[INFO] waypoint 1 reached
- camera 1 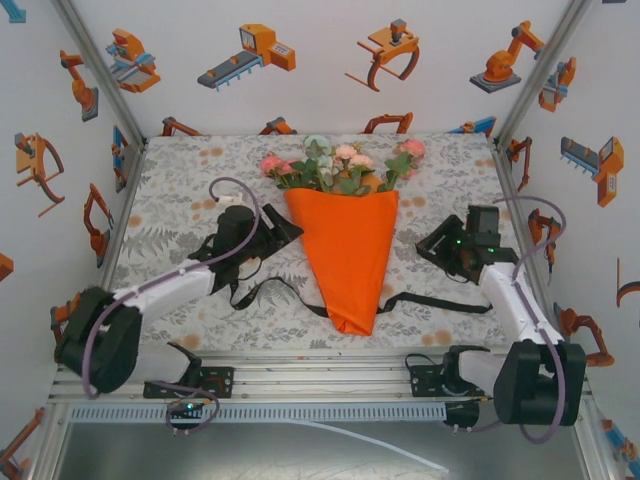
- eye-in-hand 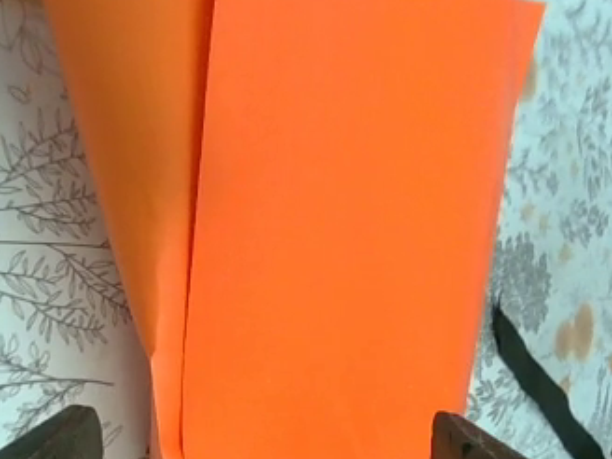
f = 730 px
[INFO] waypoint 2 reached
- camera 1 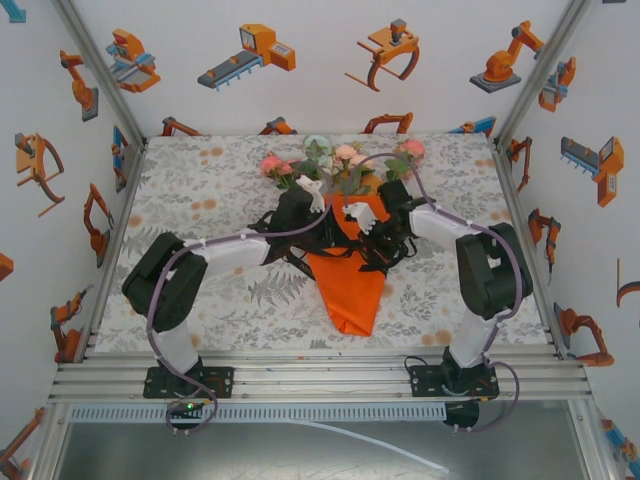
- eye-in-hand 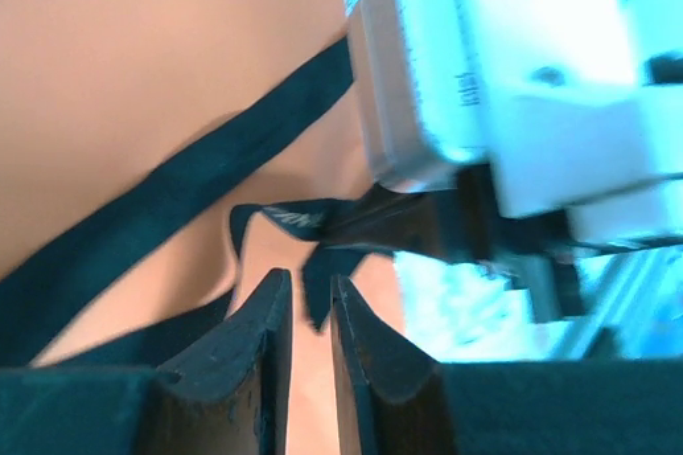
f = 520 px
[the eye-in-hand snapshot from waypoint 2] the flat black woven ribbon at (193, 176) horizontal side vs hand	Left
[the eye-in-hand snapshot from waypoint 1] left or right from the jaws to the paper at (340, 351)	Right
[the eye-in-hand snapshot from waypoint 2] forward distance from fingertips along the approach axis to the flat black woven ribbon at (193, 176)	2.6 inches
